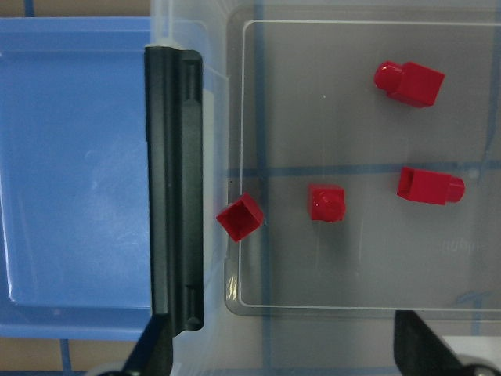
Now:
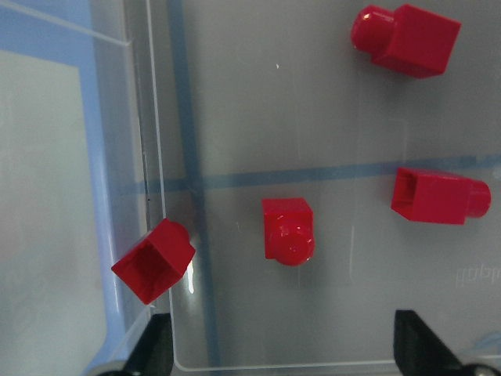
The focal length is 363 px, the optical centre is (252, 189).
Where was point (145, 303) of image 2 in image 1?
[235, 241]
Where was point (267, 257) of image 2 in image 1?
[312, 219]
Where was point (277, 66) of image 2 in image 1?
[324, 96]
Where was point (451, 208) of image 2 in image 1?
[436, 193]
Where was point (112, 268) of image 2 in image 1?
[216, 217]
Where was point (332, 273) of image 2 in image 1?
[353, 240]
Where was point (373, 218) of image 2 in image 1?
[384, 202]
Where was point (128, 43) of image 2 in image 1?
[228, 78]
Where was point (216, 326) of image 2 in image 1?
[269, 274]
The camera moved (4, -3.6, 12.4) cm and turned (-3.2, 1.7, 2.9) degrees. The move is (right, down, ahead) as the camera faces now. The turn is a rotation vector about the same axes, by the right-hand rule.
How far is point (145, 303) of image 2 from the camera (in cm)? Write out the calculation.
In image 1: (235, 241)
Lens distortion: small
Without the rotation = (235, 241) rotated by (3.2, -1.7, -2.9) degrees = (226, 222)
Disparity in x = 226 − 145 = 81 px
Pixels from centre = 226 − 252 = -26 px
Depth = (focal length × move right − pixels from centre × move ahead) ÷ disparity = (363 × 4 − (-26) × 12.4) ÷ 81 = (1452 − (-322.4)) ÷ 81 = 1774.4 ÷ 81 = 21.9 cm
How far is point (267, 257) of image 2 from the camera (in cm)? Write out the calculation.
In image 1: (312, 219)
Lens distortion: small
Without the rotation = (312, 219) rotated by (3.2, -1.7, -2.9) degrees = (302, 196)
Disparity in y = 196 − 257 = -61 px
Pixels from centre = 196 − 189 = 7 px
Depth = (focal length × move down − pixels from centre × move ahead) ÷ disparity = (363 × (-3.6) − 7 × 12.4) ÷ (-61) = (-1306.8 − 86.8) ÷ (-61) = -1393.6 ÷ (-61) = 22.8 cm
